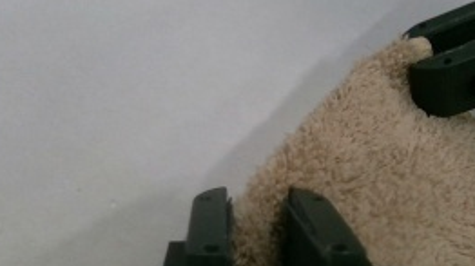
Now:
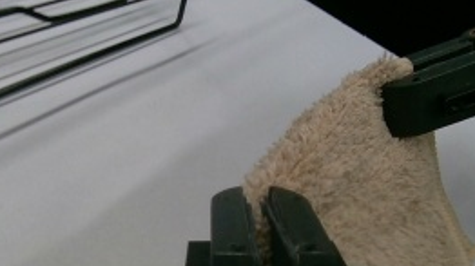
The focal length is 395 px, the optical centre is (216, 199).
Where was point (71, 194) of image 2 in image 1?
[76, 55]
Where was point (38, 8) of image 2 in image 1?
out of view
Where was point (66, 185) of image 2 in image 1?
[67, 41]
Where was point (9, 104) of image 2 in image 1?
out of view
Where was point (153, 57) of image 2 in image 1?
out of view
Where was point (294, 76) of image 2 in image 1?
out of view
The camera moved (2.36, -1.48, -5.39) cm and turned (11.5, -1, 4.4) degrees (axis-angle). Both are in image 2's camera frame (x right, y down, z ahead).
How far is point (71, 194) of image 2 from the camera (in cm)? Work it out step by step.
Match in image 1: (76, 55)
Lens distortion: small
With the camera's turn undone = (76, 55) rotated by (-11.5, 1, -4.4) degrees = (83, 150)
Shift in y = 150 - 194 = -44 px
Pixels from centre = 150 - 199 = -49 px
Depth = (focal length × move down - pixels from centre × move ahead) / shift = (395 × (-1.48) - (-49) × (-5.39)) / (-44) = (-584.6 - 264.11) / (-44) = -848.71 / (-44) = 19.3 cm
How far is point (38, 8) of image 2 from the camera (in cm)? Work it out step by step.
Match in image 1: out of view, so can't triangulate
Depth by eye ≈ 27.2 cm
